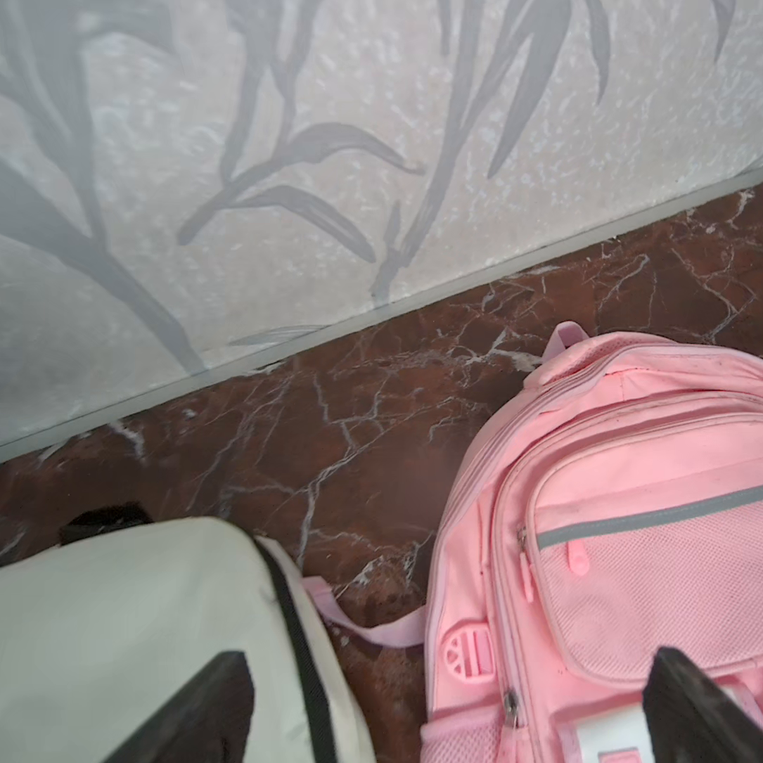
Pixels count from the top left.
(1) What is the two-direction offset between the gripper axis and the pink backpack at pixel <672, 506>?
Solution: 16.1 cm right / 12.4 cm down
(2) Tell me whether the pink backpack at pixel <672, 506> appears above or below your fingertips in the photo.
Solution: above
